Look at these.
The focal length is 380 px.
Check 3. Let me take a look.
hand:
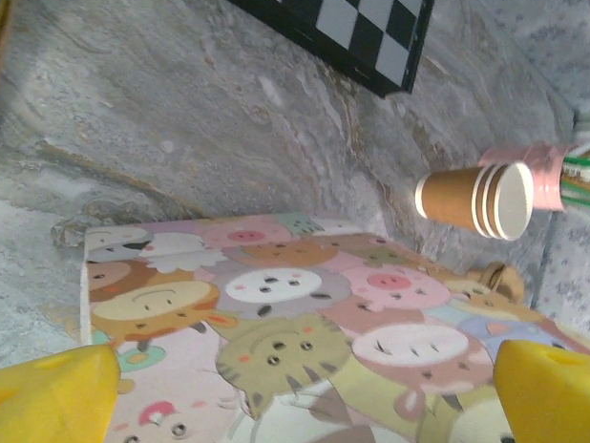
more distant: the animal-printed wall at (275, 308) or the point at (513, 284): point at (513, 284)
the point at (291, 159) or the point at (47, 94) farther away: point at (291, 159)
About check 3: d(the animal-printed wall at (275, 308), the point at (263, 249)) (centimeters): 8.2
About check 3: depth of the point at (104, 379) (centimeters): 8.8
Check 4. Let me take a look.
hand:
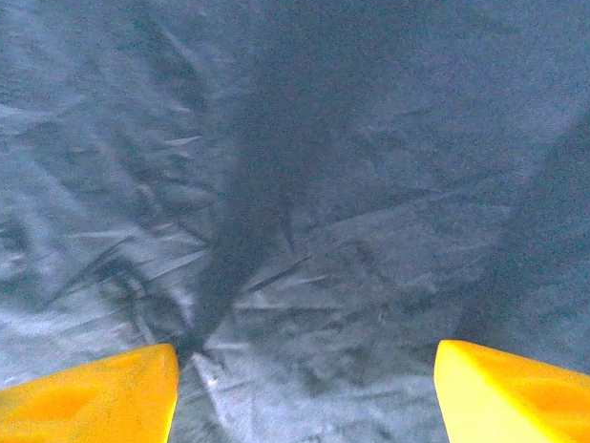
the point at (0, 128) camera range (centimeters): 8.5
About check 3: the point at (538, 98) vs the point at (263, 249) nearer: point at (263, 249)
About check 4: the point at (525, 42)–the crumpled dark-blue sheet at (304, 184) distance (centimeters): 5.9
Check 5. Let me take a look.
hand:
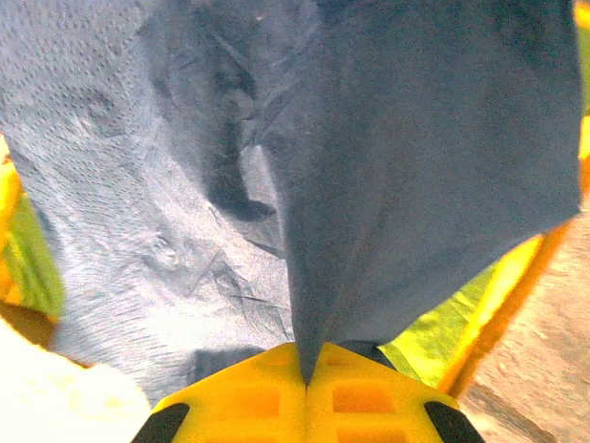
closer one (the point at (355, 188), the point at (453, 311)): point at (355, 188)
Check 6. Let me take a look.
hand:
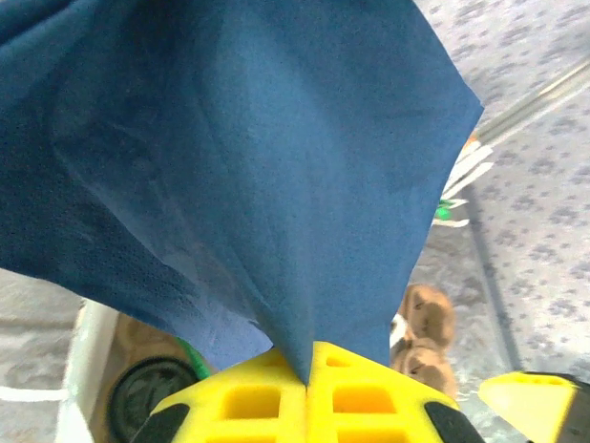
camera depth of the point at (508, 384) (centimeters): 29.6
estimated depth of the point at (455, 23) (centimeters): 60.1
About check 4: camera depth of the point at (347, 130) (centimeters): 8.7
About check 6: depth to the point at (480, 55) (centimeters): 67.5
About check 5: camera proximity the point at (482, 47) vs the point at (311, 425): point at (311, 425)
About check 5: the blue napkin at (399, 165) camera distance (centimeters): 13.9
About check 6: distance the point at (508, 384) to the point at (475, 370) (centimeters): 45.8
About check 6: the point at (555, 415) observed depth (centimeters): 27.9
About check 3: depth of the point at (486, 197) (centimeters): 40.4
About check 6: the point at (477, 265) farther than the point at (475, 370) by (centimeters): 12.0
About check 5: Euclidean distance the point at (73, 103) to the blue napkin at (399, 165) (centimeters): 12.6
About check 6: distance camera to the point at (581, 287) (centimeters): 70.6
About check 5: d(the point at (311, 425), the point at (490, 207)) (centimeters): 11.9
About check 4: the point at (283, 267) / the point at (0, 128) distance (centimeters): 7.2
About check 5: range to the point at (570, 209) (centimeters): 14.8
